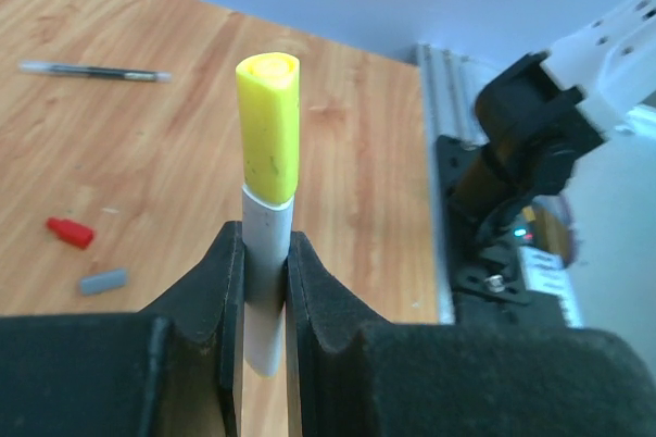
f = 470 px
Question: If you sort the yellow cap at (265, 72) and the red cap at (73, 233) by negative x ascending, which is at index 0, the red cap at (73, 233) or the yellow cap at (265, 72)?
Answer: the yellow cap

Question: If a second camera were placed far out along the first camera's view direction, facing back at it, which object would it see as more distant, the yellow cap at (265, 72) or the red cap at (73, 233)?
Answer: the yellow cap

Question: Which side of the frame, left or right, would you cut away to lose the red cap at (73, 233) while keeping the yellow cap at (265, 72)?
Answer: left

Question: In a depth visualization where nearer surfaces are drawn brighter, which would appear darker, the red cap at (73, 233) or the yellow cap at (265, 72)?
Answer: the red cap

